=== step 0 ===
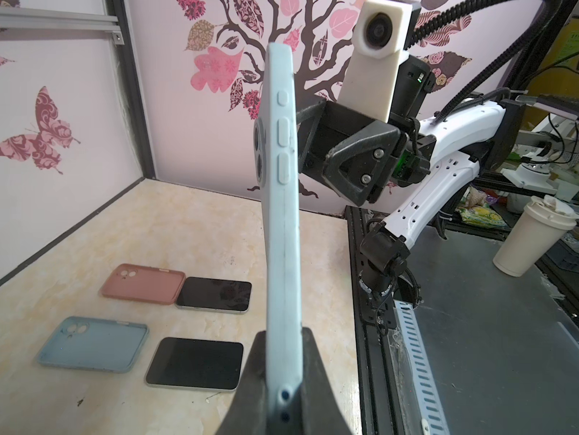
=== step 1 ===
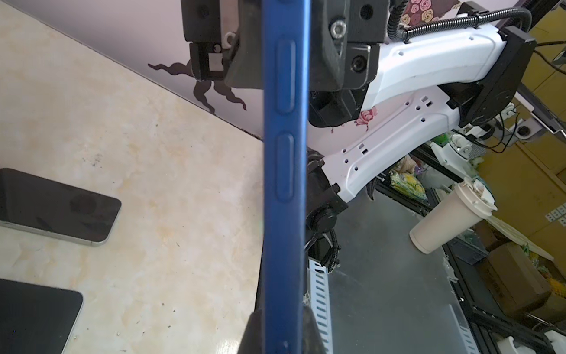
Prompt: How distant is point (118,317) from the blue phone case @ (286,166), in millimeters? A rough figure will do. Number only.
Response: 364

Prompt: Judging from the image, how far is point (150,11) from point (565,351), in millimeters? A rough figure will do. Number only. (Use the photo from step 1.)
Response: 1208

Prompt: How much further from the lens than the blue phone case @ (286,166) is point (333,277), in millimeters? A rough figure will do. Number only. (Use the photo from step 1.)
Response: 485

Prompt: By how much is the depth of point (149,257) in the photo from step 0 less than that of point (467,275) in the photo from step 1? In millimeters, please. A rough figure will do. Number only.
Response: 249

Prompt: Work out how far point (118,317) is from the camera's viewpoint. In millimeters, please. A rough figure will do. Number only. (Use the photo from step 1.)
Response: 330

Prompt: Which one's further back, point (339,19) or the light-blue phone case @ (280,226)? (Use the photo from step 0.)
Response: point (339,19)

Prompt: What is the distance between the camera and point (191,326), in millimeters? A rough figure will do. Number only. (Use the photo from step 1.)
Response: 364

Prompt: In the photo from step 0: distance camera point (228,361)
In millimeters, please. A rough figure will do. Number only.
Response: 414

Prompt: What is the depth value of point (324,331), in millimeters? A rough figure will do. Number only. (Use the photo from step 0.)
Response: 488

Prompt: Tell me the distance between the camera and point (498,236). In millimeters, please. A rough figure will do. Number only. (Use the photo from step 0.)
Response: 813

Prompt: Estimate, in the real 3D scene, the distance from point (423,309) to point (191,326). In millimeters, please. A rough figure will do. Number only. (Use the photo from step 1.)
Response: 477

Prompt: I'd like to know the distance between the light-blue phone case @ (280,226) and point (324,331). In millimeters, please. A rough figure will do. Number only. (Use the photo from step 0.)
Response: 468

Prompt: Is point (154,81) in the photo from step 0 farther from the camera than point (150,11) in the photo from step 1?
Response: Yep

